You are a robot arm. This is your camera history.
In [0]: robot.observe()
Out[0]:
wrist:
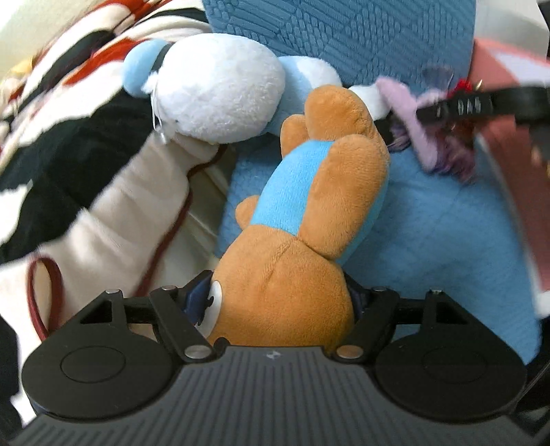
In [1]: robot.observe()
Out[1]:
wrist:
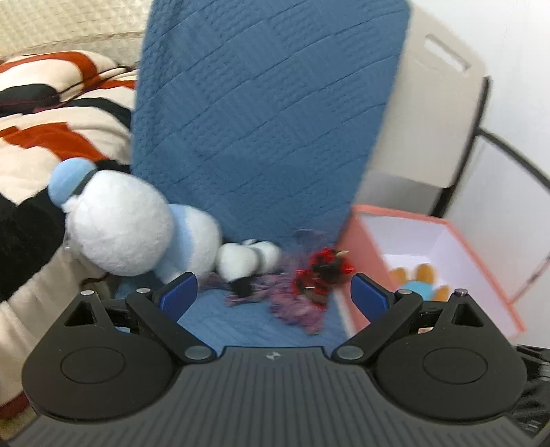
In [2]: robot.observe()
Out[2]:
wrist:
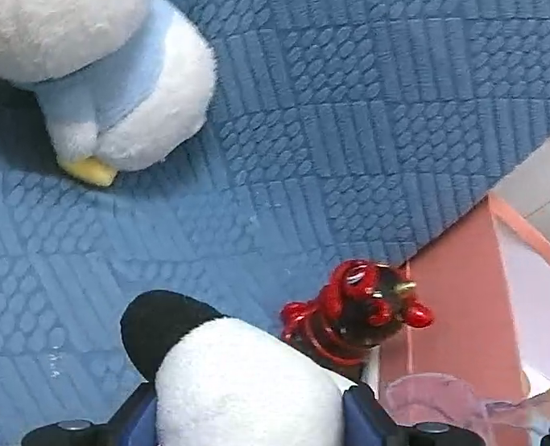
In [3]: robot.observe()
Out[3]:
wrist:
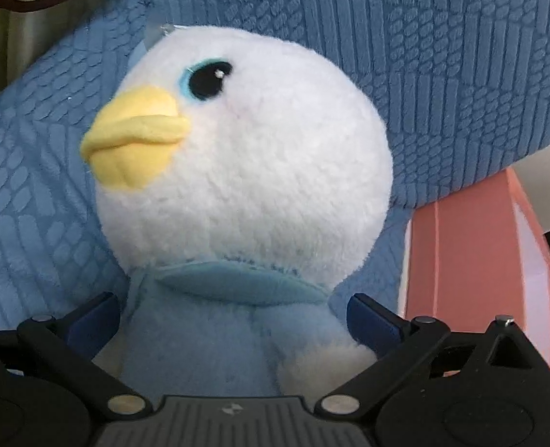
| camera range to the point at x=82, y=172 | 16.1 cm |
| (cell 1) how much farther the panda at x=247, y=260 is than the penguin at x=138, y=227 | 12.9 cm |
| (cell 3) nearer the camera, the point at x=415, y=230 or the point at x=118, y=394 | The point at x=118, y=394 |
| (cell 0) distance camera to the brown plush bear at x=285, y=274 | 10.6 cm |
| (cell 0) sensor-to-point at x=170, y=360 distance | 5.6 cm |
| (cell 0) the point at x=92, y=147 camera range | 17.0 cm |
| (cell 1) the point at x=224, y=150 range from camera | 33.1 cm |
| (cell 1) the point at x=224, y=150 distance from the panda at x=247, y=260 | 15.9 cm |
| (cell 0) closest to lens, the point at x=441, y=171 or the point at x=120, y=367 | The point at x=120, y=367 |
